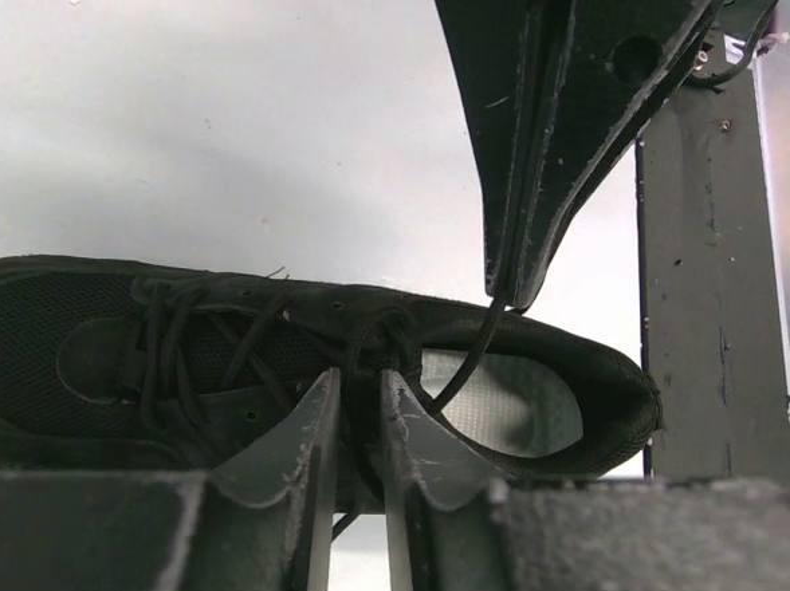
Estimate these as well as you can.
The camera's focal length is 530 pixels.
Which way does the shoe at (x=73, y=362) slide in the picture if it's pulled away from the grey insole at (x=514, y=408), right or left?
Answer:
Left.
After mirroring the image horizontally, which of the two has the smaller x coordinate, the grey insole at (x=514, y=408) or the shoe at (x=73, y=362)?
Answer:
The grey insole.
